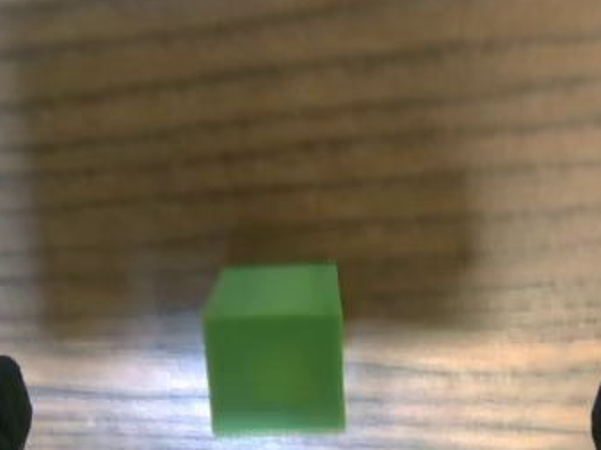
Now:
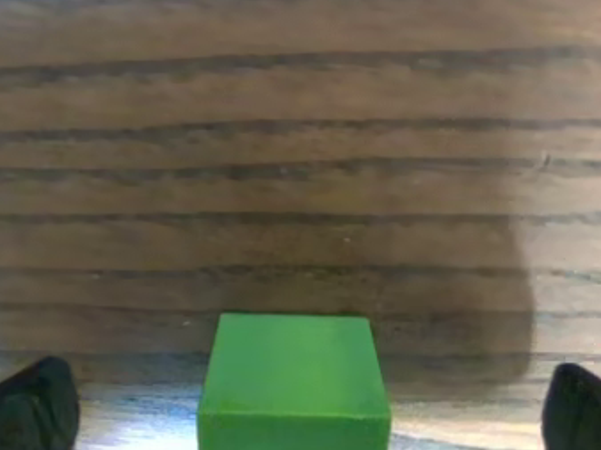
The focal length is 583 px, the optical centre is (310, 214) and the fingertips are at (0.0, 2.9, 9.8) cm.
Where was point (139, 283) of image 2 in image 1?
[160, 252]
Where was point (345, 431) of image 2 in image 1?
[309, 323]
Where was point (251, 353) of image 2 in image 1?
[240, 284]
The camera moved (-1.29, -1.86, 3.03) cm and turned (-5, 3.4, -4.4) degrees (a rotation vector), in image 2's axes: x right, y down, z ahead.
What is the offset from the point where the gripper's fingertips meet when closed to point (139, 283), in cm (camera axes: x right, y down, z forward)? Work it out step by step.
In image 1: (160, 252)
Lens distortion: small
Corrected for the turn = (160, 252) rotated by (5, -3.4, 4.4) degrees = (122, 188)
Shift in y = 188 - 283 = -95 px
Pixels from centre = 188 - 214 = -26 px
Depth = (focal length × move down - pixels from centre × move ahead) / shift = (583 × (-1.86) - (-26) × 3.03) / (-95) = (-1084.38 - (-78.78)) / (-95) = -1005.6 / (-95) = 10.6 cm
Right of the camera = (x - centre x) × depth / focal length = (139 - 310) × 10.6 / 583 = -3.1 cm
Down from the camera = (y - centre y) × depth / focal length = (283 - 214) × 10.6 / 583 = 1.3 cm
Offset = (right, down, depth) - fingertips = (-3.1, 1.3, 10.6) - (0.0, 2.9, 9.8) = (-3.1, -1.6, 0.8) cm
Between the fingers? maybe
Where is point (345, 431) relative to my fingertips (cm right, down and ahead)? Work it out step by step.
In image 1: (309, 323)
Lens distortion: small
Corrected for the turn = (309, 323) rotated by (5, -3.4, 4.4) degrees = (268, 270)
Shift in y = 270 - 431 = -161 px
Pixels from centre = 270 - 214 = 56 px
Depth = (focal length × move down - pixels from centre × move ahead) / shift = (583 × (-1.86) - 56 × 3.03) / (-161) = (-1084.38 - 169.68) / (-161) = -1254.06 / (-161) = 7.8 cm
Right of the camera = (x - centre x) × depth / focal length = (345 - 310) × 7.8 / 583 = 0.5 cm
Down from the camera = (y - centre y) × depth / focal length = (431 - 214) × 7.8 / 583 = 2.9 cm
Offset = (right, down, depth) - fingertips = (0.5, 2.9, 7.8) - (0.0, 2.9, 9.8) = (0.5, 0.0, -2.0) cm
Between the fingers? maybe
